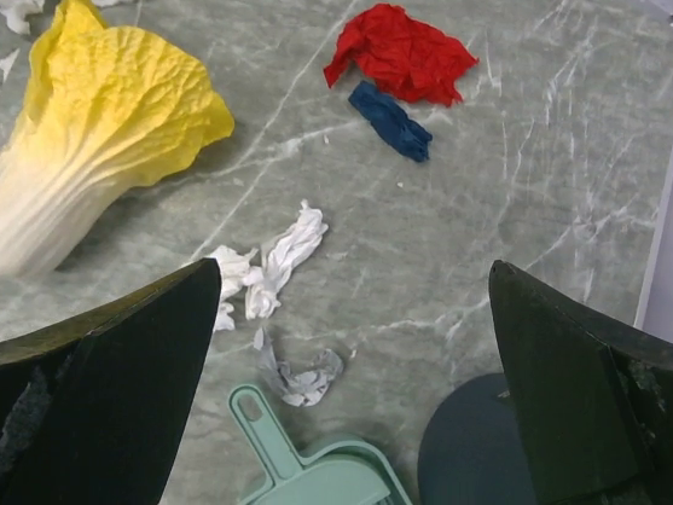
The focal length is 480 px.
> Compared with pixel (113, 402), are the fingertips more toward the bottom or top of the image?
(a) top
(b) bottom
(a) top
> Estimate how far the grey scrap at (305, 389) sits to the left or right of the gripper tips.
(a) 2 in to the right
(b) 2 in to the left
(b) 2 in to the left
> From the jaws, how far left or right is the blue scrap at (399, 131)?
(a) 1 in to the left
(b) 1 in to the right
(b) 1 in to the right
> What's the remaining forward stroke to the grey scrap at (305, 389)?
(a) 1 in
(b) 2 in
(b) 2 in
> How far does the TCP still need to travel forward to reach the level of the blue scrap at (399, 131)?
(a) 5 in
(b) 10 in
(b) 10 in
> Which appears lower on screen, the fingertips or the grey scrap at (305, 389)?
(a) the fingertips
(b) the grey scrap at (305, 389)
(b) the grey scrap at (305, 389)
